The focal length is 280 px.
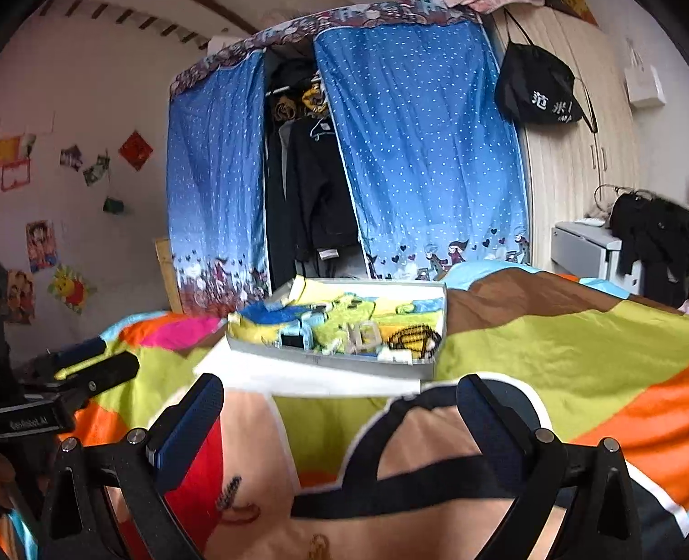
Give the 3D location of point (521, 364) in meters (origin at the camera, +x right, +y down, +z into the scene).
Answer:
(0.237, 0.109, 0.306)

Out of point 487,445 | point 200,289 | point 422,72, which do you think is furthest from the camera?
point 200,289

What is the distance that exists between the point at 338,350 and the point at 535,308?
0.341 meters

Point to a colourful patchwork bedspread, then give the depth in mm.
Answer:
(572, 343), 302 mm

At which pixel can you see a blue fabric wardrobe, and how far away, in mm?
[344,161], 971 mm

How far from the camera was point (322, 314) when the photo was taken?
1.785 feet

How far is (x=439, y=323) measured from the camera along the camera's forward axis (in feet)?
1.469

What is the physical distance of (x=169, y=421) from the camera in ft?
0.223

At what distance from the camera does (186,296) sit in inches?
51.71

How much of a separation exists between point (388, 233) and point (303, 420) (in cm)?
80.7

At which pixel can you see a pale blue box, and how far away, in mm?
(299, 330), 412 mm

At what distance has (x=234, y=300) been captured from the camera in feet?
4.190

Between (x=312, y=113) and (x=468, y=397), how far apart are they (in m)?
1.247

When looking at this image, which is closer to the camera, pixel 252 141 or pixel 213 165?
pixel 252 141

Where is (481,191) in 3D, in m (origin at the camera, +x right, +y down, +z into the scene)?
(0.470, -0.309, 0.848)

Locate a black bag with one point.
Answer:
[538,93]

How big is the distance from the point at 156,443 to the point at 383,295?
530 millimetres

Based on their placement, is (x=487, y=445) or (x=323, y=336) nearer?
(x=487, y=445)

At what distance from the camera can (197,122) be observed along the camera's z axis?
1.066m

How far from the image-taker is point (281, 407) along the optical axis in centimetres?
33.9

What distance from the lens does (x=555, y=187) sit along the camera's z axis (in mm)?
819

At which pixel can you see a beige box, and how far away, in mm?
(365,335), 397 mm

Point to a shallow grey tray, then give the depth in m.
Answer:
[336, 360], 0.366 m
